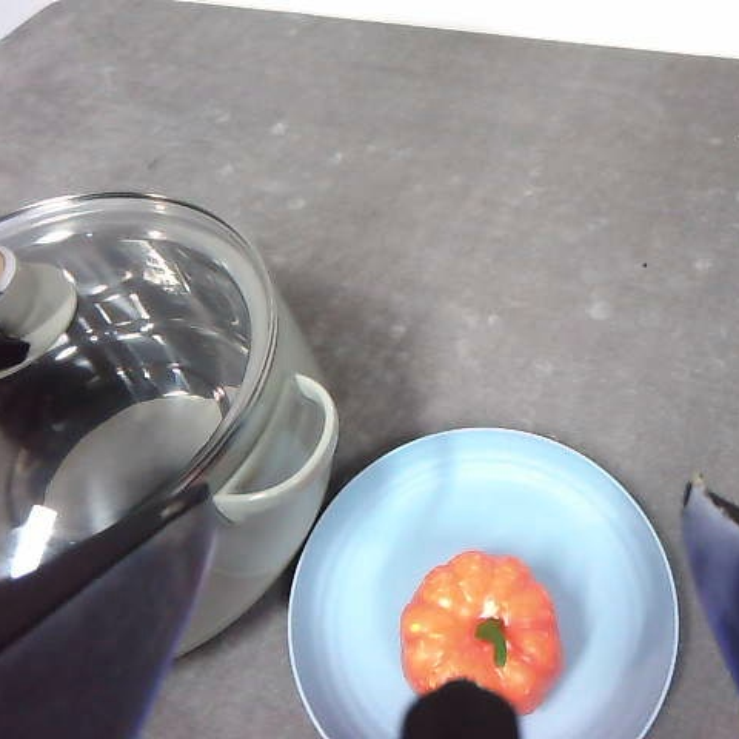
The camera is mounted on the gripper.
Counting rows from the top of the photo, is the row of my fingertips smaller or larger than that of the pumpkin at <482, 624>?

Smaller

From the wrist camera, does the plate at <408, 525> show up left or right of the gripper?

left

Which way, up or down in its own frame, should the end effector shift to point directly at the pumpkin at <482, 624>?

down

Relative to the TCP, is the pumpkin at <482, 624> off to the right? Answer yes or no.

Yes

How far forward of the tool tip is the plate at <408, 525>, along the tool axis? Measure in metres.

0.233

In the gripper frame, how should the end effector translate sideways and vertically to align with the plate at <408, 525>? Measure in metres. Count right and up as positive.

[-0.024, -0.163]

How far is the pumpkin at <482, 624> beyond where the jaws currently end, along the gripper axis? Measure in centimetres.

13.8

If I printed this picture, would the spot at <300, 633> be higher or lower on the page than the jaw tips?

Lower

